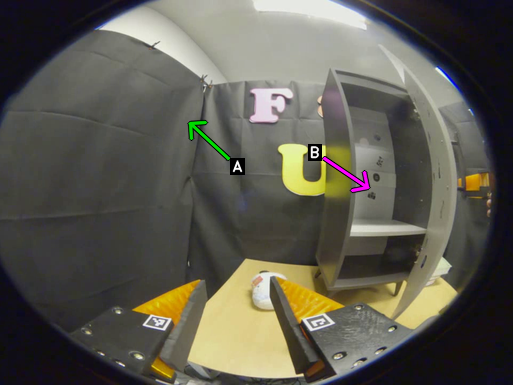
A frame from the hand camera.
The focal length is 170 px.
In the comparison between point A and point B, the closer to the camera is point B.
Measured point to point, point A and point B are 1124 millimetres apart.
